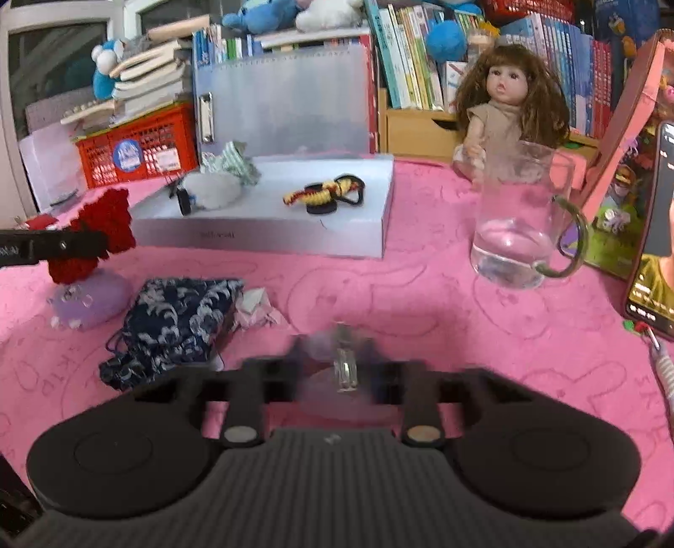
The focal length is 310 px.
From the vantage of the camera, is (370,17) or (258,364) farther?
(370,17)

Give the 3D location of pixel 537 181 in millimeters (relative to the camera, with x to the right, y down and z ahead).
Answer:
(134, -58, 170)

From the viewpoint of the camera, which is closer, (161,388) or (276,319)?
(161,388)

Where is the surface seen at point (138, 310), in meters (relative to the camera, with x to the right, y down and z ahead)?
(-0.114, 0.024, 0.156)

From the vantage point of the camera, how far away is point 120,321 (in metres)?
0.202

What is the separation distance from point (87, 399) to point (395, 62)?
2.086 feet

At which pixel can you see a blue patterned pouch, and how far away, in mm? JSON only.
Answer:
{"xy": [177, 321], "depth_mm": 155}

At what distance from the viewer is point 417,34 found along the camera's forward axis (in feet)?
1.468

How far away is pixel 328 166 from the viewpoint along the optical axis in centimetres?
43.6

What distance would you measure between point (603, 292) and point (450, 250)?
0.150 m

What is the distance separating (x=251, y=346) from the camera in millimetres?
181

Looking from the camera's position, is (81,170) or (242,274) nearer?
(242,274)

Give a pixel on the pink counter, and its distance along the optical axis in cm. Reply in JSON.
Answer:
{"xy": [421, 304], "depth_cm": 20.6}

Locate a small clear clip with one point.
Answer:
(346, 371)

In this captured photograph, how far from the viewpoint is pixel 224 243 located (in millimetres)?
274

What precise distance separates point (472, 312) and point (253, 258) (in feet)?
0.591

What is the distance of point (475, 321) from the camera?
188 millimetres

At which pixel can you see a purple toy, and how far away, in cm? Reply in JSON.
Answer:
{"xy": [91, 295], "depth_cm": 18.3}

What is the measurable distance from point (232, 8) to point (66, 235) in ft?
2.854

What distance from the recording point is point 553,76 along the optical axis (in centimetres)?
32.2

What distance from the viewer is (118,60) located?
1.569 feet
